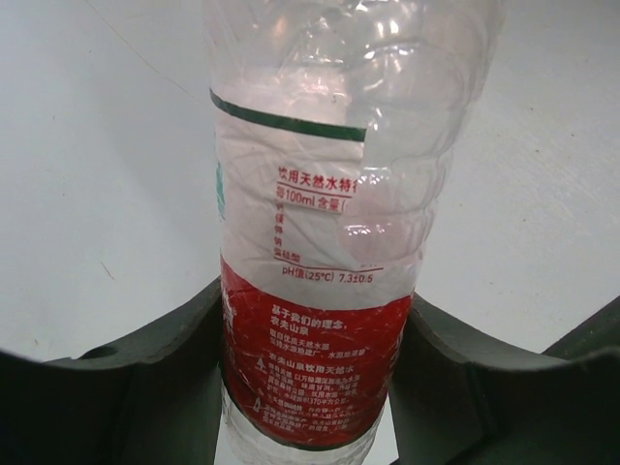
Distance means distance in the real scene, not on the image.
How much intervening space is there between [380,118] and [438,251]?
241 mm

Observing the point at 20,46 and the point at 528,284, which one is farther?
the point at 20,46

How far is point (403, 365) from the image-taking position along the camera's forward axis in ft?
0.330

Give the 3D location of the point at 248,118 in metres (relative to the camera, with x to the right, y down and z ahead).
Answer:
(-0.012, -0.022, 0.071)

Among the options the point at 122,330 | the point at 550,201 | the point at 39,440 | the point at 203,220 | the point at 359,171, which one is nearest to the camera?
the point at 39,440

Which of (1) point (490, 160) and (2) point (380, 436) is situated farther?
(2) point (380, 436)

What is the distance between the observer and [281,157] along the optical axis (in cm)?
6.9

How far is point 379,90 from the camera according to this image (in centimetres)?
7.0

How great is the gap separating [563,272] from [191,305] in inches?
10.45

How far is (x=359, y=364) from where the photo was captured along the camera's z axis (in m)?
0.092

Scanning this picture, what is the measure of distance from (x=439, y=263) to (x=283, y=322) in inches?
9.26

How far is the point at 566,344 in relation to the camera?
266 mm

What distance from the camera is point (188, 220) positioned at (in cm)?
37.0

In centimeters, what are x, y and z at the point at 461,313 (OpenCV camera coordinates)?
(11.3, 5.9, 28.8)

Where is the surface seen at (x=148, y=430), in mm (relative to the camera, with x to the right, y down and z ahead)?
(-29, 34, 65)

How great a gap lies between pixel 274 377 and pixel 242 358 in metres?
0.010

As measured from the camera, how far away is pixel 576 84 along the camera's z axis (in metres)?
0.265

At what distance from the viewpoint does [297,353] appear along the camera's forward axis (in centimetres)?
8.6

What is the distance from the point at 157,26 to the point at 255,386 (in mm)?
412

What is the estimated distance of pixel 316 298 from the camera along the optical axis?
0.261 ft

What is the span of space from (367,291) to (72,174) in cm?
45.1

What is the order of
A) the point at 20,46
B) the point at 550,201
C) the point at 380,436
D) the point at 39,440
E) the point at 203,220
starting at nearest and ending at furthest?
the point at 39,440, the point at 550,201, the point at 380,436, the point at 203,220, the point at 20,46

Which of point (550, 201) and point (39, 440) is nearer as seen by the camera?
point (39, 440)
